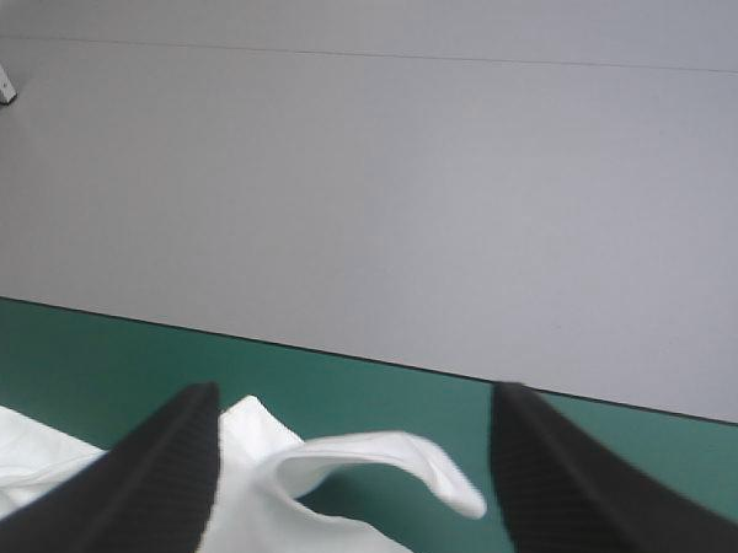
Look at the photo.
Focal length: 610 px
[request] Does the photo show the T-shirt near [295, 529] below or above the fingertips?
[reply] Below.
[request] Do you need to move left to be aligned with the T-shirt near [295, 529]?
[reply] Yes.
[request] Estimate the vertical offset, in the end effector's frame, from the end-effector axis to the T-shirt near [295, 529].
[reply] 15.6 centimetres down.
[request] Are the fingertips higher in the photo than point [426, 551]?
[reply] Yes.
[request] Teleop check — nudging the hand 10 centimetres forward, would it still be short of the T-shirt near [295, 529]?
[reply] Yes.
